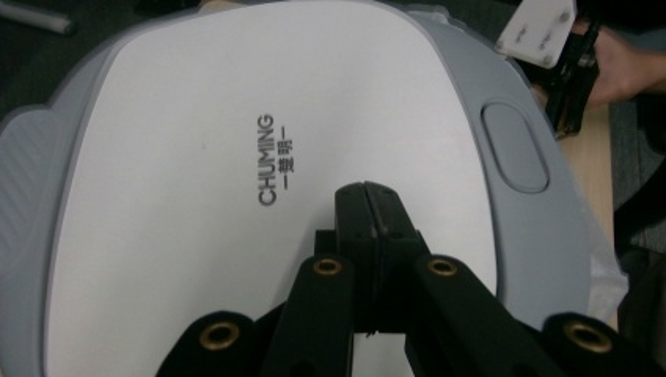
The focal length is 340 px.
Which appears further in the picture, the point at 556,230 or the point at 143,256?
the point at 556,230

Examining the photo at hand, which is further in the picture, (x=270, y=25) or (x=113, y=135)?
(x=270, y=25)

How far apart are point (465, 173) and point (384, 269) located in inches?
2.68

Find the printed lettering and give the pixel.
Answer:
(275, 157)

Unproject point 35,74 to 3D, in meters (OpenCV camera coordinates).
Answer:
(-1.185, -0.455, 1.347)

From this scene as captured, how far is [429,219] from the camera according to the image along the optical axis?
0.116 metres

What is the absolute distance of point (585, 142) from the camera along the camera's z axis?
0.419 metres

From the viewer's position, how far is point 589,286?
116 mm

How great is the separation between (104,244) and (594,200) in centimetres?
46.5

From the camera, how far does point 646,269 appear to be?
466mm

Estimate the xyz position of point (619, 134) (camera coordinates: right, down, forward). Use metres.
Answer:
(1.004, -0.191, 1.185)

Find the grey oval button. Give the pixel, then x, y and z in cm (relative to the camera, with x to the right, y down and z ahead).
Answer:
(512, 145), at (7.0, -1.7, 13.2)

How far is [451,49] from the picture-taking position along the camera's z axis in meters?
0.155

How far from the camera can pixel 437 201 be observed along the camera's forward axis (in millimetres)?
122

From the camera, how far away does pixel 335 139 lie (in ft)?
0.383

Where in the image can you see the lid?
[237,157]

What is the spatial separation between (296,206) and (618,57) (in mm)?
382

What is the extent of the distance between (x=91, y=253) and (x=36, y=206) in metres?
0.027

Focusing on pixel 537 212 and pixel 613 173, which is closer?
pixel 537 212

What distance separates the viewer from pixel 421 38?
15.6cm
